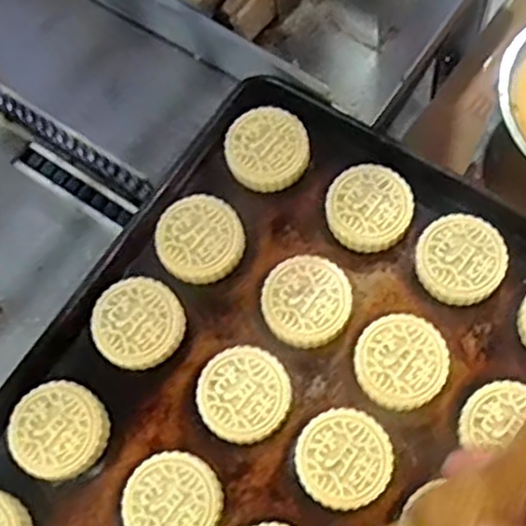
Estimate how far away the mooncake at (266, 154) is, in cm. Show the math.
Edges: (267, 105), (266, 193)
Actual span ~ 7.7 cm
Span in the image = sqrt((267 - 266)**2 + (193 - 105)**2) = 88 px
Focal length ~ 720 px
Depth = focal length * actual span / span in the image = 720 * 7.7 / 88 = 63.0 cm
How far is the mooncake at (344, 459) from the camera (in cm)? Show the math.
Edges: (344, 407), (344, 511)
Actual span ~ 7.9 cm
Span in the image = 511 - 407 = 104 px
Depth = focal length * actual span / span in the image = 720 * 7.9 / 104 = 54.7 cm
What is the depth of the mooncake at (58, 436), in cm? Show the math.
Edges: (6, 429), (110, 429)
Actual span ~ 8.1 cm
Span in the image = 110 - 6 = 104 px
Depth = focal length * actual span / span in the image = 720 * 8.1 / 104 = 56.1 cm
